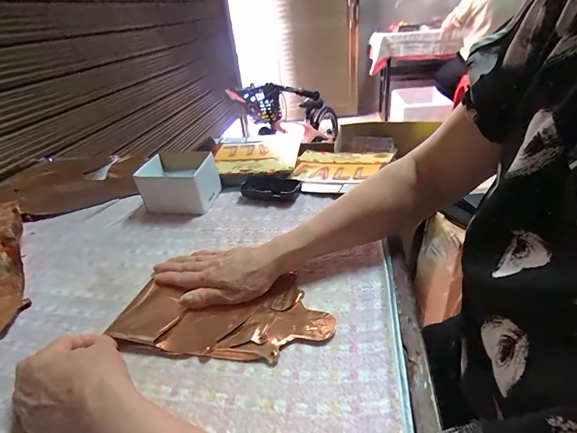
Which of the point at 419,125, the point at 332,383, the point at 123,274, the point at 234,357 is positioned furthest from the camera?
the point at 419,125

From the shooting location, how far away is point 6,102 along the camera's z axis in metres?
0.76

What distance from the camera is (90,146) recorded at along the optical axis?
3.400ft

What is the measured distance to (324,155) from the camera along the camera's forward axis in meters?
0.69

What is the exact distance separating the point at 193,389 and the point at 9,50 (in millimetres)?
906

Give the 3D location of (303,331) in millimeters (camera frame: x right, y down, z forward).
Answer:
(16, 123, 344)

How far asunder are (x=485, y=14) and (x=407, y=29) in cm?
52.4

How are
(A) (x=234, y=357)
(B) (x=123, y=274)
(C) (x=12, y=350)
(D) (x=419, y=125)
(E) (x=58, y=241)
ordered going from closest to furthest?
(A) (x=234, y=357) < (C) (x=12, y=350) < (B) (x=123, y=274) < (E) (x=58, y=241) < (D) (x=419, y=125)

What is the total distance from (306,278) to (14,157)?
797 millimetres

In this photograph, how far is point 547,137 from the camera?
212mm

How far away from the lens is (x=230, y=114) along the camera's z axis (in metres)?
2.11

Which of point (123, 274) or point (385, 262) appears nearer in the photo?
point (385, 262)

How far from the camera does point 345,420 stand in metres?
0.27

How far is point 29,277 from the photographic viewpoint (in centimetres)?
47.2

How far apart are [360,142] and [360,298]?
1129mm

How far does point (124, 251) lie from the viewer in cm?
50.1

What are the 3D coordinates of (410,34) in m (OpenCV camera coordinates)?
(0.924, -1.379, 2.436)

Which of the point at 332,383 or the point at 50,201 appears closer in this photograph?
the point at 332,383

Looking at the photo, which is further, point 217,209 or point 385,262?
point 217,209

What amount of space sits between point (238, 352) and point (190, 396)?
58 mm

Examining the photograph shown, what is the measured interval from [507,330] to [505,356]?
0.67 inches

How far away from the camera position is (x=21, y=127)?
81.2 centimetres

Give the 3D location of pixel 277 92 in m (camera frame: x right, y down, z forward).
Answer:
(-0.051, -0.585, 1.521)
